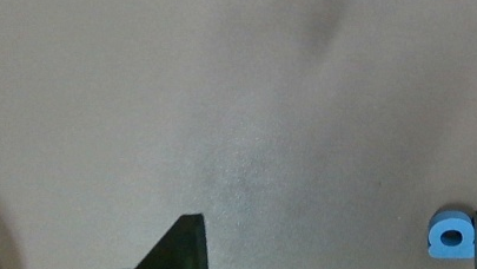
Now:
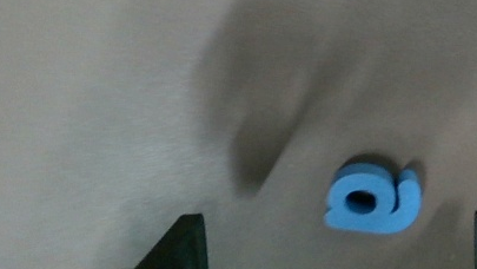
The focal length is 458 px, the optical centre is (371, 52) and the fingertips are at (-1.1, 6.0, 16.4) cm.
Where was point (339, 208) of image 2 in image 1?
[437, 243]
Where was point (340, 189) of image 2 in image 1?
[436, 230]
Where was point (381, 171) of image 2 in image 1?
[462, 215]
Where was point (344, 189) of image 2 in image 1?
[439, 230]
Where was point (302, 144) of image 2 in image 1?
[404, 203]
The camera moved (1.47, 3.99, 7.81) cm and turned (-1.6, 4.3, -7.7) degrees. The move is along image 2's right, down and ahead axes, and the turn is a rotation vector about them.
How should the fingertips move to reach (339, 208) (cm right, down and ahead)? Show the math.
Same point in image 1: (437, 243)
Lens distortion: small
With the camera's turn undone = (437, 243) rotated by (1.6, -4.3, 7.7) degrees = (377, 232)
Disparity in x = 377 - 339 = 38 px
Pixels from centre = 377 - 371 = 6 px
Depth = (focal length * move right - pixels from centre * move ahead) / disparity = (458 * 1.47 - 6 * 7.81) / 38 = (673.26 - 46.86) / 38 = 626.4 / 38 = 16.5 cm
Right of the camera = (x - centre x) * depth / focal length = (339 - 371) * 16.5 / 458 = -1.2 cm
Down from the camera = (y - centre y) * depth / focal length = (208 - 52) * 16.5 / 458 = 5.6 cm
From the fingertips = (right, down, depth) - fingertips = (-1.2, 5.6, 16.5) - (-1.1, 6.0, 16.4) = (-0.1, -0.4, 0.1) cm
Between the fingers? yes
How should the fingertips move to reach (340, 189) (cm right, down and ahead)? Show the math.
Same point in image 1: (436, 230)
Lens distortion: small
With the camera's turn undone = (436, 230) rotated by (1.6, -4.3, 7.7) degrees = (378, 219)
Disparity in x = 378 - 340 = 38 px
Pixels from centre = 378 - 371 = 7 px
Depth = (focal length * move right - pixels from centre * move ahead) / disparity = (458 * 1.47 - 7 * 7.81) / 38 = (673.26 - 54.67) / 38 = 618.59 / 38 = 16.3 cm
Right of the camera = (x - centre x) * depth / focal length = (340 - 371) * 16.3 / 458 = -1.1 cm
Down from the camera = (y - centre y) * depth / focal length = (189 - 52) * 16.3 / 458 = 4.9 cm
From the fingertips = (right, down, depth) - fingertips = (-1.1, 4.9, 16.3) - (-1.1, 6.0, 16.4) = (0.0, -1.1, -0.1) cm
Between the fingers? maybe
